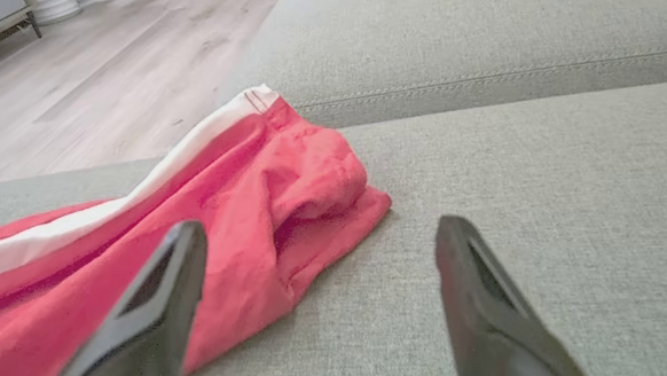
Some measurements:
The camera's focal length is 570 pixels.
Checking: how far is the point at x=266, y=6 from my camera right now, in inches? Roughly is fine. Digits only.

91

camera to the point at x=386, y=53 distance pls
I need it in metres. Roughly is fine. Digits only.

0.56

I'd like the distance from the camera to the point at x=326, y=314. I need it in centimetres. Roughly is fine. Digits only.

23

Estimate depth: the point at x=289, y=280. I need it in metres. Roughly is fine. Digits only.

0.24

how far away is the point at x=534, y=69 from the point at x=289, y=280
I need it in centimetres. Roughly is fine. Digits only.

37

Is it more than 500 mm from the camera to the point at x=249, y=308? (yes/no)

no

